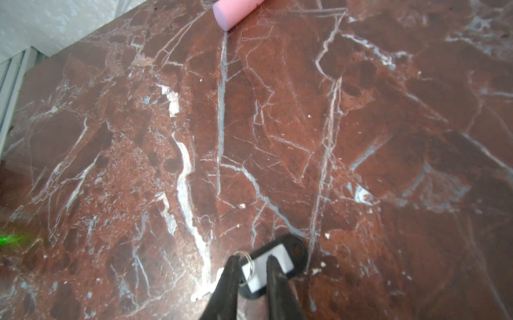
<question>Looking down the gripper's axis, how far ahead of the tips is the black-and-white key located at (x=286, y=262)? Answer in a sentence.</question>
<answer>The remaining forward travel before the fingers are even with the black-and-white key located at (x=286, y=262) is 1.0 cm.</answer>
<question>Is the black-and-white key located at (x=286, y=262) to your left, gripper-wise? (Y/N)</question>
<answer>N</answer>
